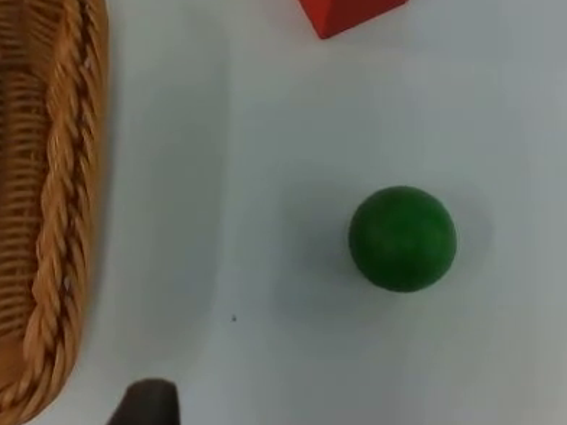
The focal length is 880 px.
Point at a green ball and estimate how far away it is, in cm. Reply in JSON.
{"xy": [401, 232], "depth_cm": 35.1}
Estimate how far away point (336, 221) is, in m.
0.394
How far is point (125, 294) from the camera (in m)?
0.384
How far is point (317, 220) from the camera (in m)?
0.394
